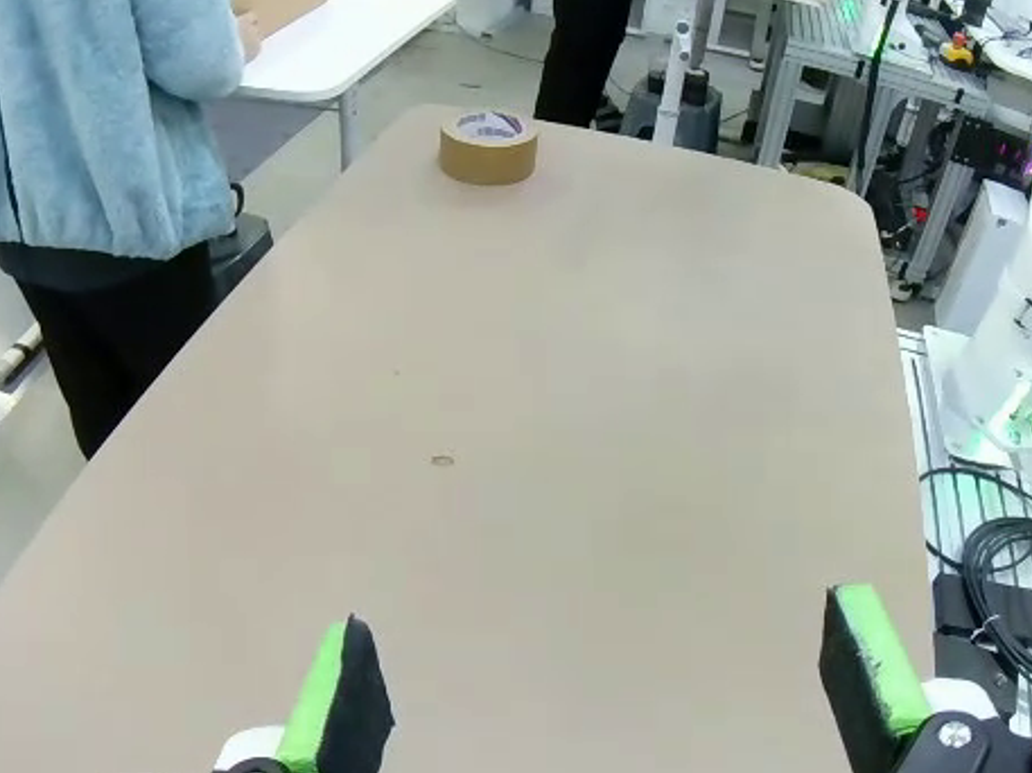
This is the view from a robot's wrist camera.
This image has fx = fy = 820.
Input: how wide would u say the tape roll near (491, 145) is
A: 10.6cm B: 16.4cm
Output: A
